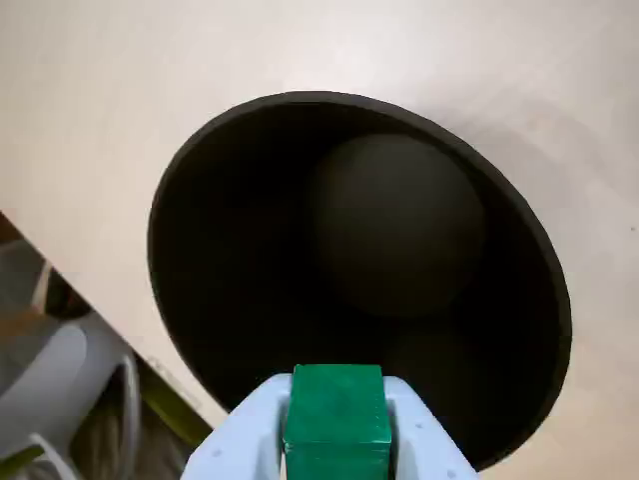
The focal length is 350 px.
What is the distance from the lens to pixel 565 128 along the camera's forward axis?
139 millimetres

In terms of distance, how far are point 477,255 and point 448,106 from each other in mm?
73

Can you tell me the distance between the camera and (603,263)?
0.150m

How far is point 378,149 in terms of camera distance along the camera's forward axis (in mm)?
176

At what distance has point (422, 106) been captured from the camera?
0.164 metres

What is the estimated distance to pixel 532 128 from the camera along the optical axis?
0.470 feet

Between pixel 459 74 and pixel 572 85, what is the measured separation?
42mm

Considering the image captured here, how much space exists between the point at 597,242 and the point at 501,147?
0.058 meters

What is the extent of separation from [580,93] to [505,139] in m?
0.029

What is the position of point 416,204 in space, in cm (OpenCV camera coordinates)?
(6.5, -3.0, 17.9)

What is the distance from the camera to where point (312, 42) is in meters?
0.181

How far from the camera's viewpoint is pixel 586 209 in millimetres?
146

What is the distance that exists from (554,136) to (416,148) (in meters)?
0.054

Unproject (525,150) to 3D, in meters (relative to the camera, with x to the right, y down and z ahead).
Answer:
(0.099, -0.047, 0.147)

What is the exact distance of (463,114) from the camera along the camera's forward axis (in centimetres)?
15.4

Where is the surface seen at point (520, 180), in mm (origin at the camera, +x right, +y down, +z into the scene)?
(99, -36, 151)

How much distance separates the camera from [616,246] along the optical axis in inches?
5.74

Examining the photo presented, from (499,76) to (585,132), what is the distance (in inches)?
1.59
